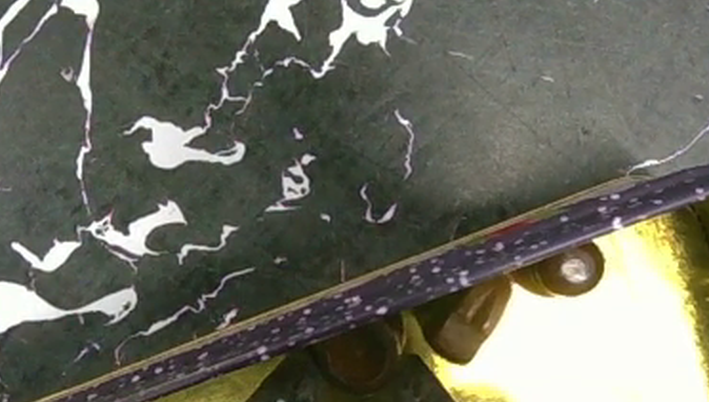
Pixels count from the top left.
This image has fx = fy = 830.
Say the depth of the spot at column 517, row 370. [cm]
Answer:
Approximately 16.1 centimetres.
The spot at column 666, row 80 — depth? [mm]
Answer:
Approximately 165 millimetres.
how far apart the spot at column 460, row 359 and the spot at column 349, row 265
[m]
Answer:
Approximately 0.036 metres.
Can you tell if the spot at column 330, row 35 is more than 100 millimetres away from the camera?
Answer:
Yep.
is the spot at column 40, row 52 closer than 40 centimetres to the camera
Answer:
Yep.
